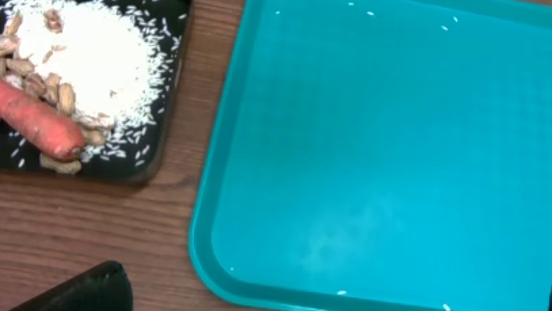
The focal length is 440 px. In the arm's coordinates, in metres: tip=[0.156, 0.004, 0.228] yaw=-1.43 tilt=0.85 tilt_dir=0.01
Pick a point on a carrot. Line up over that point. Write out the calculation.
Carrot: pixel (44, 126)
Spot straight below the gripper: (288, 300)
Gap right in the picture ≈ -0.171 m
Gap up in the picture ≈ 0.105 m
Picture right, in the arm's axes = (cos(yaw), sin(yaw)) = (cos(-1.43), sin(-1.43)) = (0.140, -0.990)
Picture up, in the arm's axes = (-sin(yaw), cos(yaw)) = (0.990, 0.140)
Move = gap right · picture right + gap up · picture up = -0.171 · (0.140, -0.990) + 0.105 · (0.990, 0.140) = (0.080, 0.184) m
Goal = tip + move = (0.156, 0.004) + (0.080, 0.184) = (0.236, 0.188) m
Length of the move = √(0.080² + 0.184²) = 0.201 m
Lined up before the move (within 0.02 m)? 0.201 ≥ 0.02, so no
